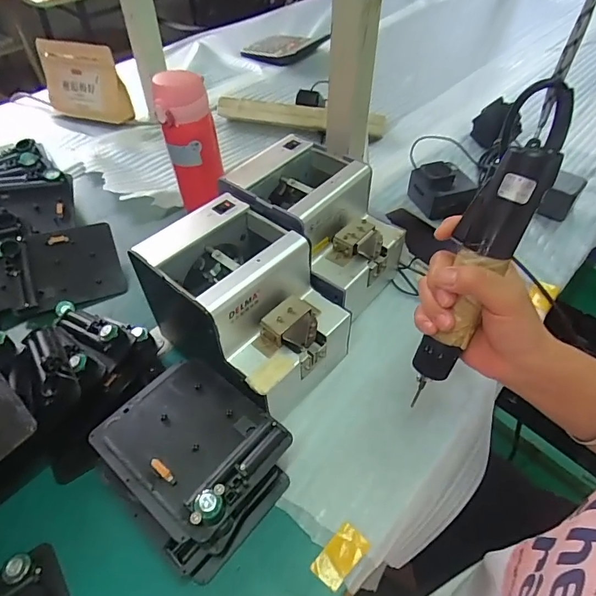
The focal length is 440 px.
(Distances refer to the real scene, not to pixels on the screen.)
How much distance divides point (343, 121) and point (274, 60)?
0.460 m

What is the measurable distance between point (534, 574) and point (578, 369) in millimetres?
156

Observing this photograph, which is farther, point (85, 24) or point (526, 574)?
point (85, 24)

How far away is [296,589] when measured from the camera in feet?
1.180

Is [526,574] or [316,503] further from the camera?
[316,503]

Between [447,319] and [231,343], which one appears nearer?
[447,319]

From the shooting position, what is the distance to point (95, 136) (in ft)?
2.703

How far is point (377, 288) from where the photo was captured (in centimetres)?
56.1

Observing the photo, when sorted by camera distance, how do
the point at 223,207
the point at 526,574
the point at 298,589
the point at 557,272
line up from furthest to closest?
the point at 557,272 → the point at 223,207 → the point at 298,589 → the point at 526,574

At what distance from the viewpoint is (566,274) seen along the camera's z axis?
1.896 feet

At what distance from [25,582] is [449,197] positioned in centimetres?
63.4

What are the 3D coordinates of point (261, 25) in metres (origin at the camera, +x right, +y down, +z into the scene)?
(-0.103, -0.784, 1.252)

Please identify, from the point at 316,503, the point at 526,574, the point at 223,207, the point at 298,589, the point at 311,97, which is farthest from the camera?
the point at 311,97

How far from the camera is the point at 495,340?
339mm

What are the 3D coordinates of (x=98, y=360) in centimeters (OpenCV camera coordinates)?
(-20.8, 6.5, 45.3)

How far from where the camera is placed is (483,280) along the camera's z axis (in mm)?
321

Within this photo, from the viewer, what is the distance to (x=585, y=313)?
3.145ft

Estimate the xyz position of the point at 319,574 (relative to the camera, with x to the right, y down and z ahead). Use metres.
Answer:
(0.018, 0.227, 0.359)

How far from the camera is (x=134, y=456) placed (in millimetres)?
372

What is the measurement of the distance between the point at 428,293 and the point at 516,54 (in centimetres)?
96.1

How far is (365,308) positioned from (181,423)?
0.261m

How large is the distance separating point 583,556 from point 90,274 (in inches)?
22.63

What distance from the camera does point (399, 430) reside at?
0.441 meters
